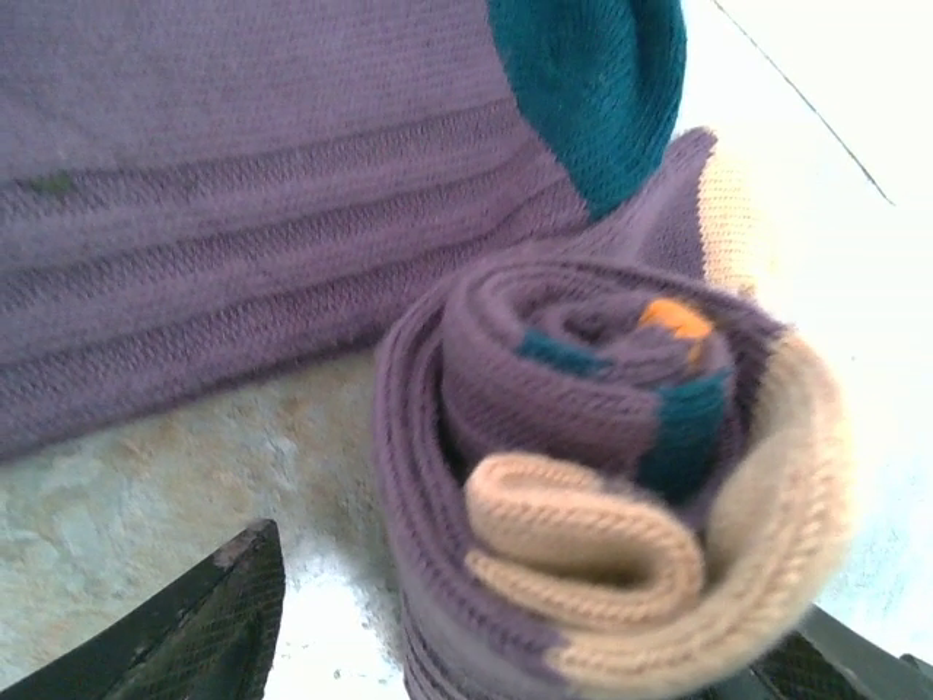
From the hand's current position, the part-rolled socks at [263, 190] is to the left.
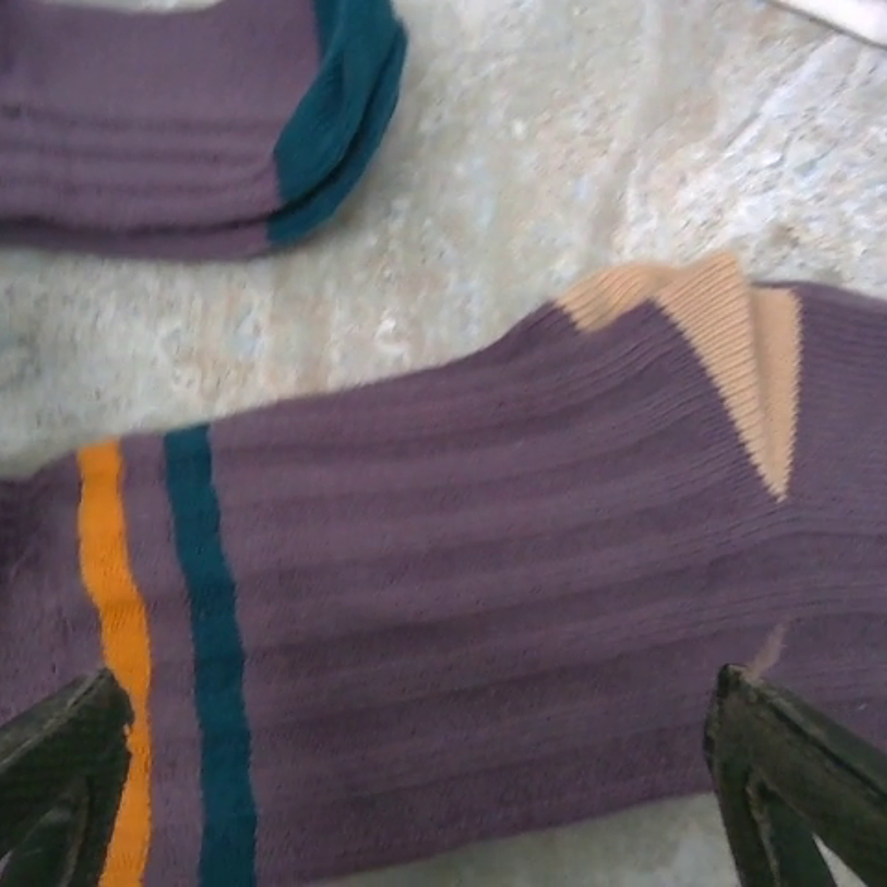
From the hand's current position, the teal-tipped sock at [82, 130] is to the left.
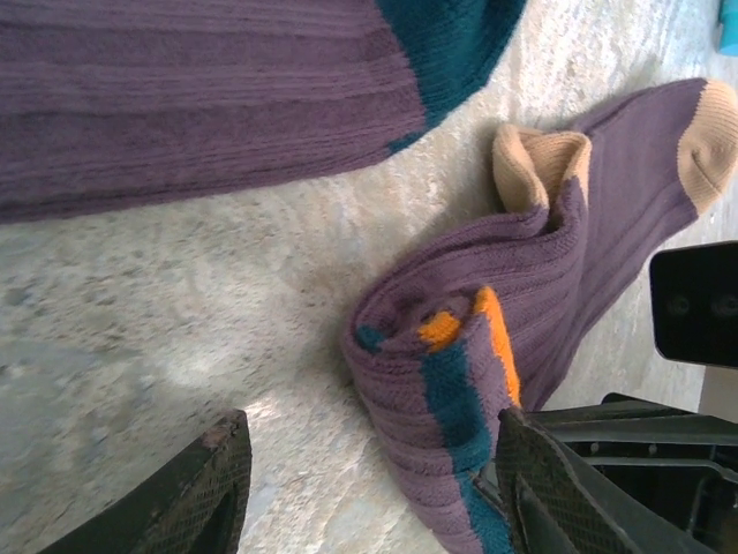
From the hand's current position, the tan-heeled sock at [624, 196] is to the right.
